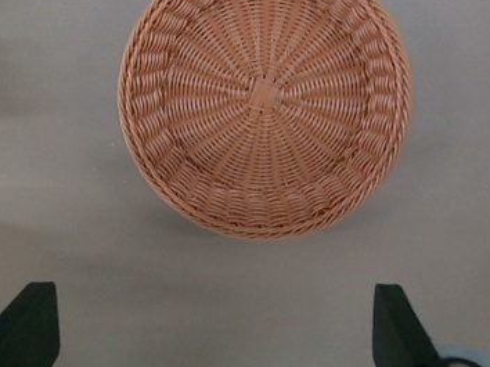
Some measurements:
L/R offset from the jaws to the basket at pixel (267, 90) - Right 2.3 cm.
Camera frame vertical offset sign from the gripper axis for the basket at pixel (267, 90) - Up.
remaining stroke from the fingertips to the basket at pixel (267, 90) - 42.1 cm.
